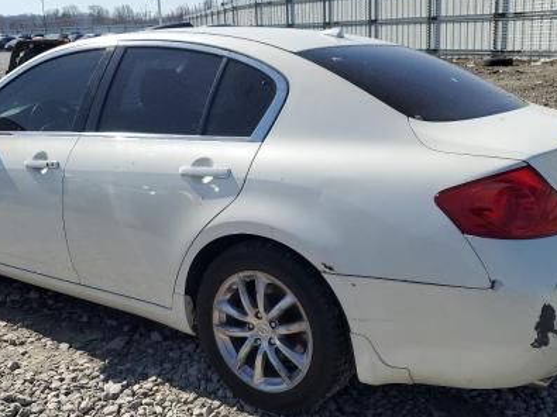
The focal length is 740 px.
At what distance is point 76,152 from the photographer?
3787mm

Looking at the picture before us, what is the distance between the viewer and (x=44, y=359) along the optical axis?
3.87 m

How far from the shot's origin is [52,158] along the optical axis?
387 centimetres

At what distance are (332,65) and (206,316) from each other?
1261 millimetres

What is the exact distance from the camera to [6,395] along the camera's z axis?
138 inches

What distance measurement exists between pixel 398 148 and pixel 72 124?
1883mm

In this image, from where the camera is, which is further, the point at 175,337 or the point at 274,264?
the point at 175,337

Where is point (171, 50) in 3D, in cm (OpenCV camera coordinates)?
(-54, -79, 373)

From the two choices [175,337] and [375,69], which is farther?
[175,337]

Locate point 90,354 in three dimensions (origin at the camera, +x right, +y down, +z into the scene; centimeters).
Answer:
(-100, 78, 391)

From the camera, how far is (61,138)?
3.92 metres

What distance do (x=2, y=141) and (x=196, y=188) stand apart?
1.58m

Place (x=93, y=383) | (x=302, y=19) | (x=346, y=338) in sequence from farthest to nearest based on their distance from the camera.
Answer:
(x=302, y=19) → (x=93, y=383) → (x=346, y=338)

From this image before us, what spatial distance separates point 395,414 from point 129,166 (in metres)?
1.68

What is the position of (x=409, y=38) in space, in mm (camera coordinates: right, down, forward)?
(4537, -5882, 26156)

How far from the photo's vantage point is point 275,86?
331 centimetres

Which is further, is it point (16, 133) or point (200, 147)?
point (16, 133)

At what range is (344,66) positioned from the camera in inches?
132

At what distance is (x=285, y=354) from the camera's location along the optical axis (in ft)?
10.3

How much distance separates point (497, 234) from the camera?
8.64 feet

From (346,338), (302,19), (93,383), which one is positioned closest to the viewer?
(346,338)

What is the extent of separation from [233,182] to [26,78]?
1.88 metres

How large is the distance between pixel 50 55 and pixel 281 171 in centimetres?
195
